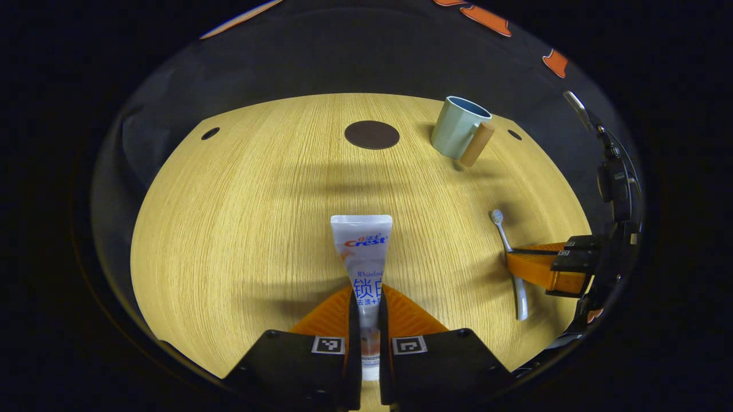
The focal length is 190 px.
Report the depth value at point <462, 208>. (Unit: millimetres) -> 213 millimetres
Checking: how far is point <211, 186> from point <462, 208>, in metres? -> 0.361 metres
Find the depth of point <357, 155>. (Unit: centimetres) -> 24.4 centimetres
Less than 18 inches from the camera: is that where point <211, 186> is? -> yes
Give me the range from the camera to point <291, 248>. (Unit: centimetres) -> 16.9 centimetres
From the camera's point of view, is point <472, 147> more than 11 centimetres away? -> yes
